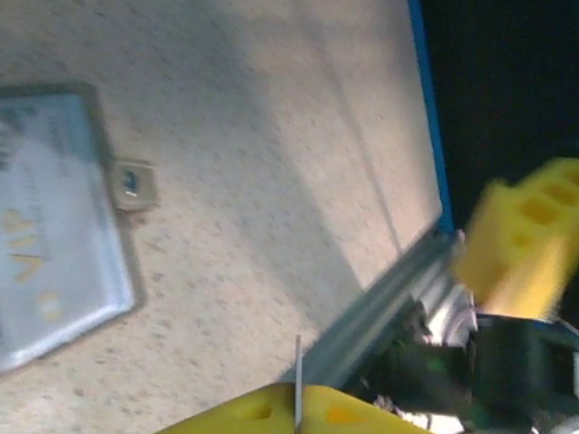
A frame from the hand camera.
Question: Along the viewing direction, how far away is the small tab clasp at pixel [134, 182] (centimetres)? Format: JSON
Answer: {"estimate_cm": 23.3}

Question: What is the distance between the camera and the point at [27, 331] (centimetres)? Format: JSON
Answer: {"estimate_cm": 19.8}

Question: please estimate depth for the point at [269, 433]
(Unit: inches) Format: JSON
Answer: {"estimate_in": 2.8}

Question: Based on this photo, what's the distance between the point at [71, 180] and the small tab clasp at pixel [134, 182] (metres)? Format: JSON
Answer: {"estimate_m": 0.026}

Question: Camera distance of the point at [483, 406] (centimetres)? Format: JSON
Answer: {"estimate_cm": 40.1}

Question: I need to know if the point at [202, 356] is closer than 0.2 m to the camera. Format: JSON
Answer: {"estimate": false}

